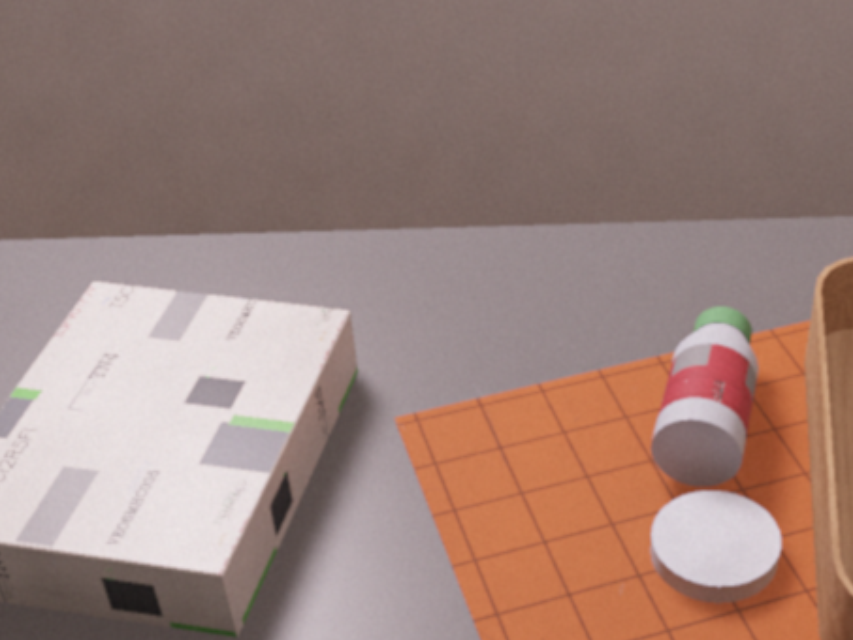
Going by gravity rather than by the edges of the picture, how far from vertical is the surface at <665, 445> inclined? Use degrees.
Approximately 0°.
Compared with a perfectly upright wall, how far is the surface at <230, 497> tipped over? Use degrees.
Approximately 90°.
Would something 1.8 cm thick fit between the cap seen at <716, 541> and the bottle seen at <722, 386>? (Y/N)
N.
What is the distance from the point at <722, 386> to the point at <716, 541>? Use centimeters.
Approximately 7.8 cm.
